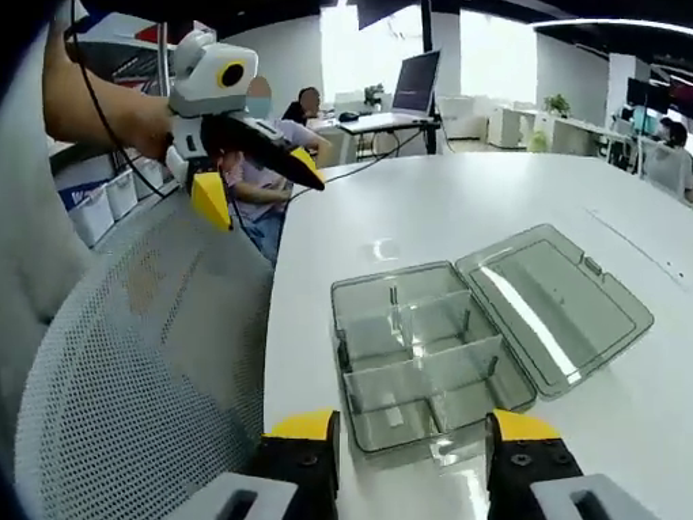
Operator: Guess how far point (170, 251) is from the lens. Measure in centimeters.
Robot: Point (170, 251) sits about 25.4 centimetres away.
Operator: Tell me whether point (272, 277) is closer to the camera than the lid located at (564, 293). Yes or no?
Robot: No.
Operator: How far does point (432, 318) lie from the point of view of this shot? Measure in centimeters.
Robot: Close to 23.0 centimetres.
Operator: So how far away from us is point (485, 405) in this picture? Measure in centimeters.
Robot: Maybe 17.9 centimetres.
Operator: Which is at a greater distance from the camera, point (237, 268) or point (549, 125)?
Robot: I'd go with point (549, 125).
